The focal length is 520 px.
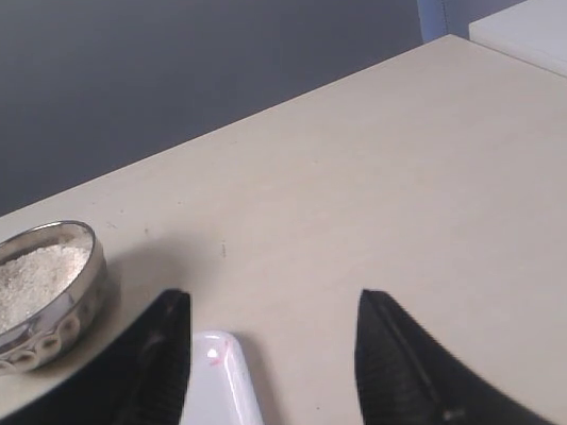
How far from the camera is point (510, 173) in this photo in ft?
1.37

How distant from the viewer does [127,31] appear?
726 mm

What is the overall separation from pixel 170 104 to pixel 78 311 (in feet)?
1.51

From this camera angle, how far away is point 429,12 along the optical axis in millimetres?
824

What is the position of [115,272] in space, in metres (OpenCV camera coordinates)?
(-0.155, 0.055, 0.488)

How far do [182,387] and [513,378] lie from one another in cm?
23.3

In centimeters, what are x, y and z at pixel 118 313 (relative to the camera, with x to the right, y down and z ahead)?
(-13.5, 8.3, 43.6)

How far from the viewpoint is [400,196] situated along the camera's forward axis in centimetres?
44.2

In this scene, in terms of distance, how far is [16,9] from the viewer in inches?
27.03

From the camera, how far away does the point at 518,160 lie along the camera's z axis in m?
0.43

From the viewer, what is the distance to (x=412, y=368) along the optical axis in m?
0.09

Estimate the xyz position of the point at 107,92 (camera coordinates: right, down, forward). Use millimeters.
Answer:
(-258, -176, 763)

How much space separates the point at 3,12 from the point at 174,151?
0.984ft

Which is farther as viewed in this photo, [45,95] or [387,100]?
[45,95]

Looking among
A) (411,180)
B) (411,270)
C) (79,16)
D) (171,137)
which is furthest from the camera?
(171,137)

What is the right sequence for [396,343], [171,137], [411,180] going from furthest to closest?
[171,137] > [411,180] > [396,343]

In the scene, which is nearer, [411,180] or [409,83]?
[411,180]

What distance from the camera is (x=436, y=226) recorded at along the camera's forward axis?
0.40m

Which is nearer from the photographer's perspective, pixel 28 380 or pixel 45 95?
pixel 28 380

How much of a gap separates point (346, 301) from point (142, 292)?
184 mm

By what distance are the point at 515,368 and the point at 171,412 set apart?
0.24 metres

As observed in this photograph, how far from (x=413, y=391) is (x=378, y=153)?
0.44 m

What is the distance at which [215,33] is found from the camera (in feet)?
2.46
